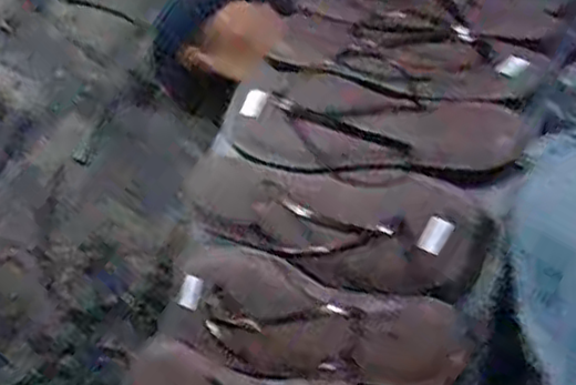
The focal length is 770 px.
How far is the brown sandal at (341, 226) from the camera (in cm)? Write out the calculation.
Endpoints: (190, 204), (493, 239)
Actual span ≈ 22.4 cm
Span in pixels = √((493 − 190)² + (239 − 204)²) = 305 px
Depth = focal length × actual span ÷ span in pixels = 770 × 22.4 ÷ 305 = 56.6 cm
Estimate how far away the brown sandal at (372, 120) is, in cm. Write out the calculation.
Endpoints: (227, 111), (521, 155)
Actual span ≈ 22.8 cm
Span in pixels = √((521 − 227)² + (155 − 111)²) = 297 px
Depth = focal length × actual span ÷ span in pixels = 770 × 22.8 ÷ 297 = 59.1 cm
